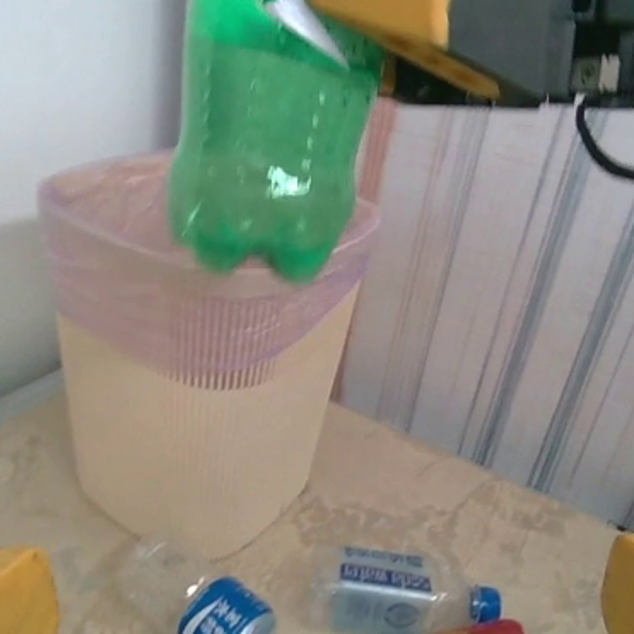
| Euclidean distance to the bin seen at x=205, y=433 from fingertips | 43.5 cm |
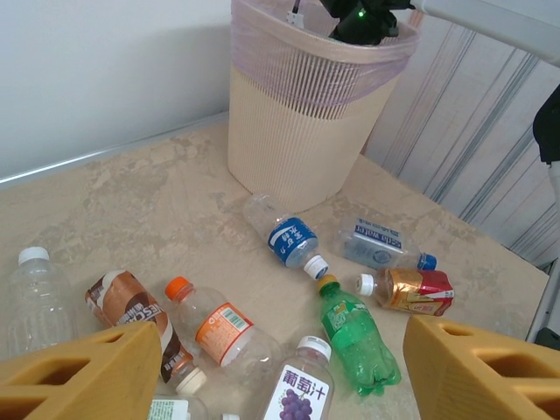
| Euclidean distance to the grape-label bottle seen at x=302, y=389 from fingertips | 30.9 cm |
